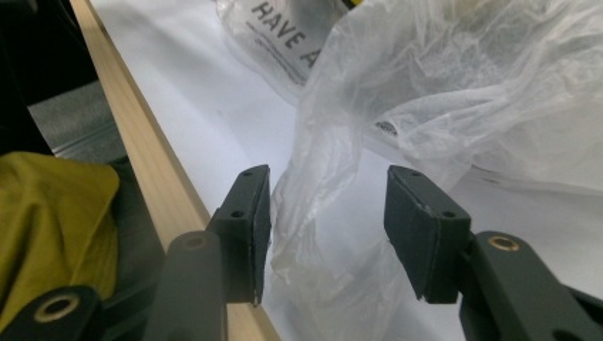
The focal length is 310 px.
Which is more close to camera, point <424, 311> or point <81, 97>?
point <424, 311>
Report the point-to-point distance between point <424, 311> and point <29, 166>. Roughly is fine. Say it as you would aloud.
three hundred fifty-five millimetres
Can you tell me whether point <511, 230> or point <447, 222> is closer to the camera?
point <447, 222>
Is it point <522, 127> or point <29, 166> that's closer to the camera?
point <522, 127>
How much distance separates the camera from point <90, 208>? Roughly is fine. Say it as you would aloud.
two hundred forty-eight millimetres
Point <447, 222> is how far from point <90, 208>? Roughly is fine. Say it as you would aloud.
two hundred seventy-one millimetres
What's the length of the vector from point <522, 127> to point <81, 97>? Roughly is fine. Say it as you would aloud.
one thousand eight hundred fifty-one millimetres
